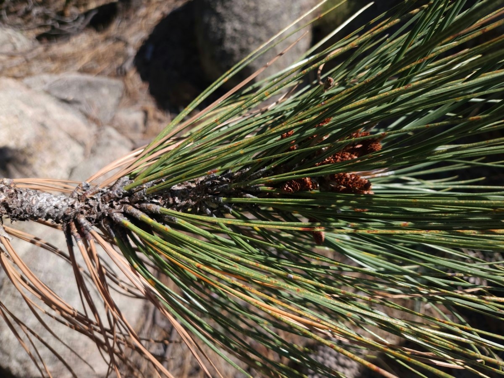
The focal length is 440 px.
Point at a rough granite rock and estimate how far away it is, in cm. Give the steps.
Pixel: (83, 93)
Edges: (24, 79), (118, 102)
Apparent size = sqrt((118 - 24)**2 + (102 - 79)**2) = 97 px
True size ~ 25.0 cm
Distance = focal length * true size / apparent size = 440 * 25.0 / 97 = 113.4 cm
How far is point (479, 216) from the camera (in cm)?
39.7
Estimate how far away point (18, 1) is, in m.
1.20
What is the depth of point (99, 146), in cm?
106.4
